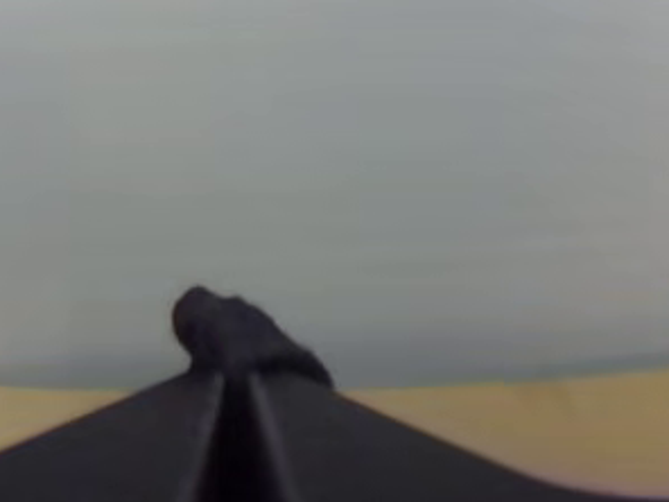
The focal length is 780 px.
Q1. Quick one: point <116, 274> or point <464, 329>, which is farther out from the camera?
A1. Point <464, 329>.

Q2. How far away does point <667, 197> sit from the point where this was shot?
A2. 567 mm.

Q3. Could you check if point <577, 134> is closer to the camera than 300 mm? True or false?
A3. False.

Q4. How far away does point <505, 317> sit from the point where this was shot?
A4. 598 mm.

